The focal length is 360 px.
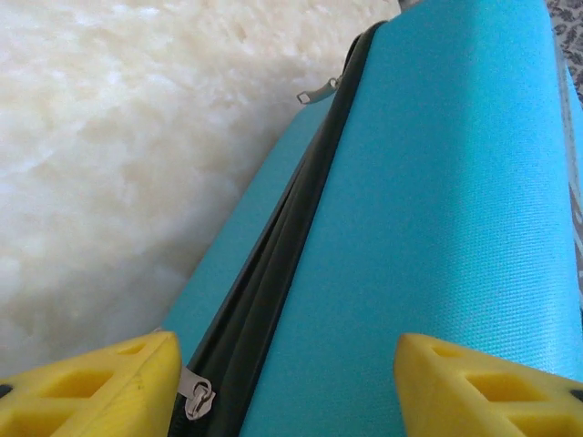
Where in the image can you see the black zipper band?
(273, 273)

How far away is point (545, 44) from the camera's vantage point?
0.546 ft

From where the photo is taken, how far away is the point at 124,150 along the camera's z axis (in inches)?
9.21

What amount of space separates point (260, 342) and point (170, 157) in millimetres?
168

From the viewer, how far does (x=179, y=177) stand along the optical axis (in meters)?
0.258

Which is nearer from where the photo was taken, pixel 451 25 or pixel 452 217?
pixel 452 217

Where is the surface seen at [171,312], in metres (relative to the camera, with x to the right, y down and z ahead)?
(-0.072, 0.058, 0.227)

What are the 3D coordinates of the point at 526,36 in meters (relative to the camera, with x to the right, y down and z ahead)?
(0.112, -0.086, 0.164)

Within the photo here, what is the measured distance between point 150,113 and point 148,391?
0.716ft

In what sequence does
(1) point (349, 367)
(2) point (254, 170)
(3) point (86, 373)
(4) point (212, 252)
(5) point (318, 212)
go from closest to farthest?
1. (3) point (86, 373)
2. (1) point (349, 367)
3. (5) point (318, 212)
4. (4) point (212, 252)
5. (2) point (254, 170)

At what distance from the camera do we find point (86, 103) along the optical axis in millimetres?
222

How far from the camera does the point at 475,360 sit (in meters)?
0.074

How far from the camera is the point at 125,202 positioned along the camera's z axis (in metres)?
0.229

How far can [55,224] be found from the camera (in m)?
0.201

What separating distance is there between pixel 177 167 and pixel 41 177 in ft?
0.278

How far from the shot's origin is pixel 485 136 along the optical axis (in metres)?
0.138

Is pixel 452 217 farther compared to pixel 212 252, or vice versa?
pixel 212 252

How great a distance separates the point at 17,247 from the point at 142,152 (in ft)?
0.305
